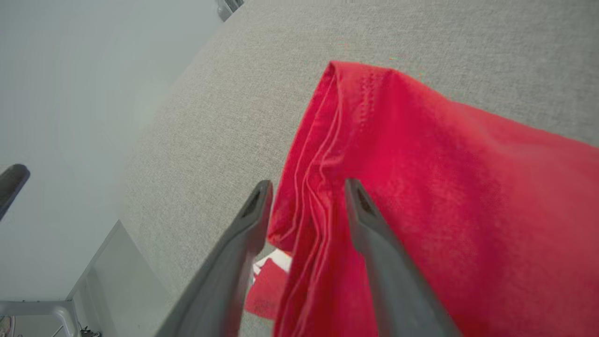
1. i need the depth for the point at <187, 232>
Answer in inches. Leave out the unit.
9.0
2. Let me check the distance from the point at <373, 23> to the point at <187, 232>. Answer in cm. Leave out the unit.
28.9
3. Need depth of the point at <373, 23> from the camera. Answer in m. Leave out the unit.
0.240
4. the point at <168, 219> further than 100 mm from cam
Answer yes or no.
Yes
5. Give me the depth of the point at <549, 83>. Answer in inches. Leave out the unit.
5.4
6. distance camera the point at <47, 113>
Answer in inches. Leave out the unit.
18.4
